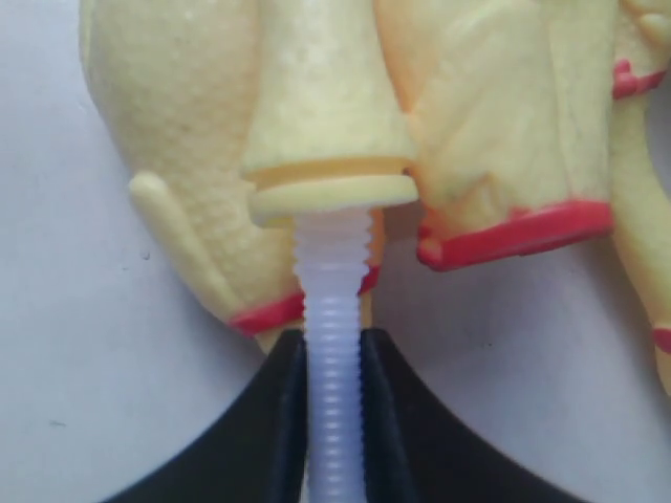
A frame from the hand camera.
Query: Which one is closer up, the spot at pixel (410,278) or the spot at pixel (346,216)?
Result: the spot at pixel (346,216)
Query: Camera distance of the spot at pixel (513,479)? Measure in cm. A rough figure will do.
Result: about 6 cm
Query: Could you estimate how far the spot at pixel (82,314) is from the camera? Measure in cm. A rough figure will do.
Result: about 19 cm
Query: How far does the spot at pixel (620,364) lie from the point of view of this shot? Measure in cm. A rough figure will do.
Result: about 22 cm
Query: Of the spot at pixel (38,314) and the spot at pixel (376,165), which one is farther from the camera?
Result: the spot at pixel (38,314)
